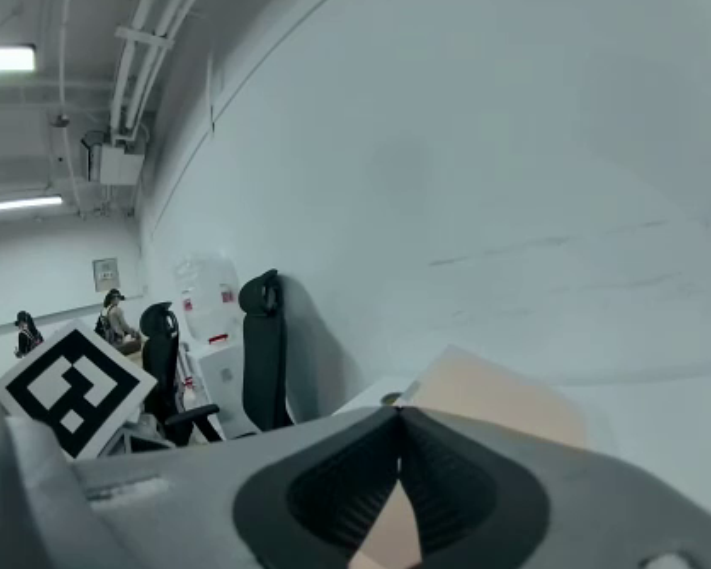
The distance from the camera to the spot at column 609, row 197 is 326 mm.
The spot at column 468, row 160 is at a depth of 504 mm.
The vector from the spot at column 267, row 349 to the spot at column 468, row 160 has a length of 845 mm.
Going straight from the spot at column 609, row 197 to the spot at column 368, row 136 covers 621 mm.
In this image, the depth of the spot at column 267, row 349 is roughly 887 mm.
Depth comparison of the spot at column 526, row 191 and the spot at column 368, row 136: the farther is the spot at column 368, row 136.
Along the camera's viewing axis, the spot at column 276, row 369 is 809 mm out.
